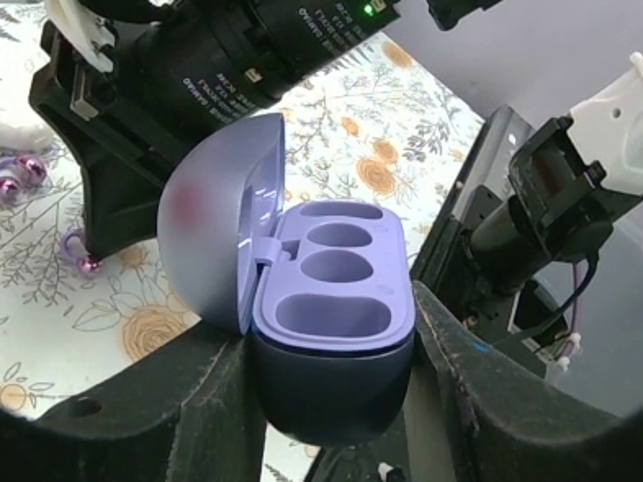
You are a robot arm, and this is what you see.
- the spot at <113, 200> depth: 313 mm.
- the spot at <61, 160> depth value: 384 mm.
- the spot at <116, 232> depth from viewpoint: 332 mm.
